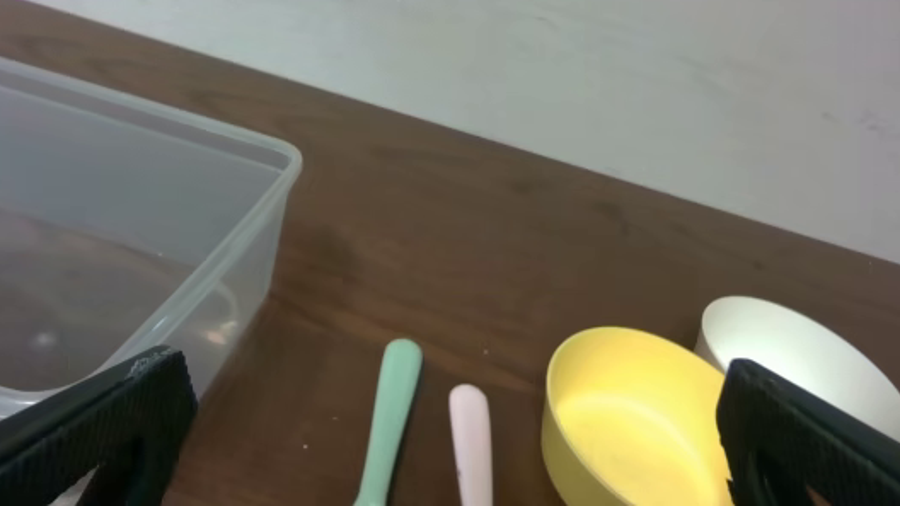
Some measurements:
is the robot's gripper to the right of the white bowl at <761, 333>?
No.

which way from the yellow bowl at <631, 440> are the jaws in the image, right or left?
Left.

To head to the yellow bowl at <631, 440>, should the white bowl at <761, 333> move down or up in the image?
Down.

